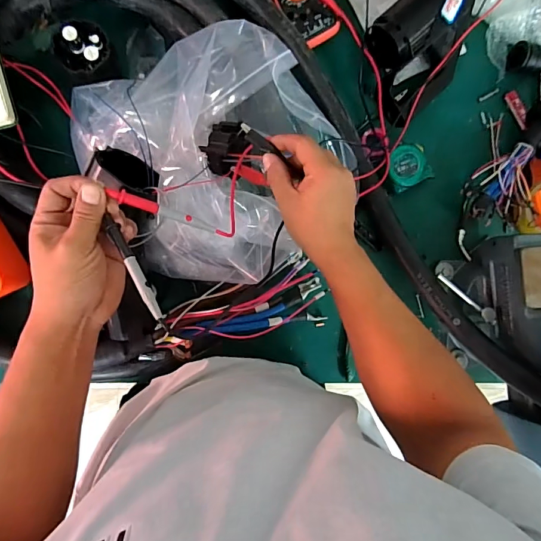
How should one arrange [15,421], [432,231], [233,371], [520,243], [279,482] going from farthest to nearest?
[432,231] > [520,243] > [233,371] > [15,421] > [279,482]

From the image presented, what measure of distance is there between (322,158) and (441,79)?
0.371 m

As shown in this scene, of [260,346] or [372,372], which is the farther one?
[260,346]

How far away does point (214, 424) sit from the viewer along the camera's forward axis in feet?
1.083

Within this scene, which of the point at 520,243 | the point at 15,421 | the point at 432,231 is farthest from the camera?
the point at 432,231

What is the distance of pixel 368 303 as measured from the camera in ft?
1.213

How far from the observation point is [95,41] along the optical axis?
50.9cm

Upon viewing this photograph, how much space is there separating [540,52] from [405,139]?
237mm

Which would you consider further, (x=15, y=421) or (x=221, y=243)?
(x=221, y=243)

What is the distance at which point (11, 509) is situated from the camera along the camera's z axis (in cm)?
29.2

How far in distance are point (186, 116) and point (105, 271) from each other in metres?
0.199

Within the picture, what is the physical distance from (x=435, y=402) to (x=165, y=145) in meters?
0.403

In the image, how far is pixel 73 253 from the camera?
12.30 inches

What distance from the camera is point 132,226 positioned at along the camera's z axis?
1.174 ft

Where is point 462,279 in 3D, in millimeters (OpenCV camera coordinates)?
(282, 13, 585)

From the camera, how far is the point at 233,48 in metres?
0.457

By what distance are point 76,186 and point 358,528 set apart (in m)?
0.313

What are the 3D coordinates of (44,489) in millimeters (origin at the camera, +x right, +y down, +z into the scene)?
(-177, 171, 311)

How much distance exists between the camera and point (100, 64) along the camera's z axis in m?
0.499

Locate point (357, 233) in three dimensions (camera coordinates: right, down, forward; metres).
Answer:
(0.130, -0.055, 0.594)

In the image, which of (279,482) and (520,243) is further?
(520,243)

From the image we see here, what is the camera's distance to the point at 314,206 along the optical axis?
369 millimetres

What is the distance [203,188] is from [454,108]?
0.446 meters
